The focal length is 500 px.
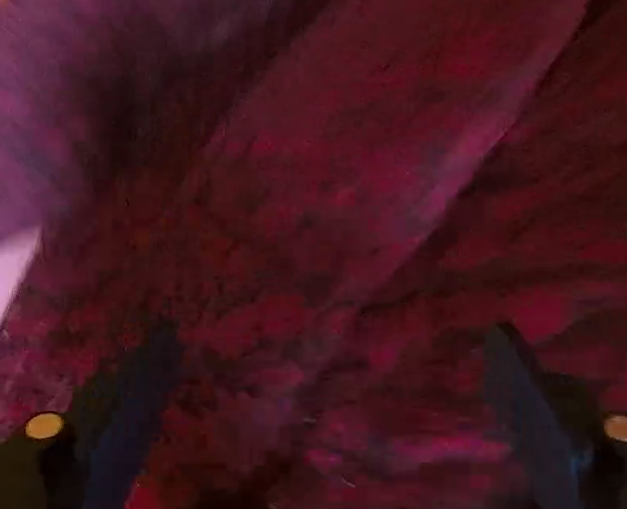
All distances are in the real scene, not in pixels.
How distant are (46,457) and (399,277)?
0.127 metres

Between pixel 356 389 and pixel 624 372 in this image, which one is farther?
pixel 356 389

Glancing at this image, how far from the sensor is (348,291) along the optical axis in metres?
0.171

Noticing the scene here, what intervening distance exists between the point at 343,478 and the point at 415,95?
144 millimetres

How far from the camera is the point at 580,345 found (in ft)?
0.415

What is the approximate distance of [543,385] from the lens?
8.3cm

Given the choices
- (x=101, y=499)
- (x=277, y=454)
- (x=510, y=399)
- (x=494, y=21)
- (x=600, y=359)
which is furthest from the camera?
(x=494, y=21)

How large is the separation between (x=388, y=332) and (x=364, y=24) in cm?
16.3

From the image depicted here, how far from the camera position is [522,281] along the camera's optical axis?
5.77 inches

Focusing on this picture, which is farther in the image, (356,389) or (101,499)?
(356,389)

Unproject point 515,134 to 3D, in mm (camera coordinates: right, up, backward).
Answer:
(78, 45, -176)

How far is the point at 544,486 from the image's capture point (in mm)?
76

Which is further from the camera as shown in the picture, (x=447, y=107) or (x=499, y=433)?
(x=447, y=107)

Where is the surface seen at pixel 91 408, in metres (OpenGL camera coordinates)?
(-0.041, -0.029, -0.082)

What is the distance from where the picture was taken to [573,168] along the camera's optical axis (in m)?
0.156

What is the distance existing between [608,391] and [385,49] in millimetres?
174

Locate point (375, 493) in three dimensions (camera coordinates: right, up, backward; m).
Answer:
(0.018, -0.073, -0.138)

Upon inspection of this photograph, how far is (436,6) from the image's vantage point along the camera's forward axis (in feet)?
0.732

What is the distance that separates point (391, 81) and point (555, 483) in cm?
17.1

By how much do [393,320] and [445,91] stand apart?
0.091 metres

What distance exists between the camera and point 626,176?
0.143 m

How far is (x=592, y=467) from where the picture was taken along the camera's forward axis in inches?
2.62

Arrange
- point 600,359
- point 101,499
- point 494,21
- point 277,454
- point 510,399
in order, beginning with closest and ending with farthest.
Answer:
1. point 101,499
2. point 510,399
3. point 600,359
4. point 277,454
5. point 494,21
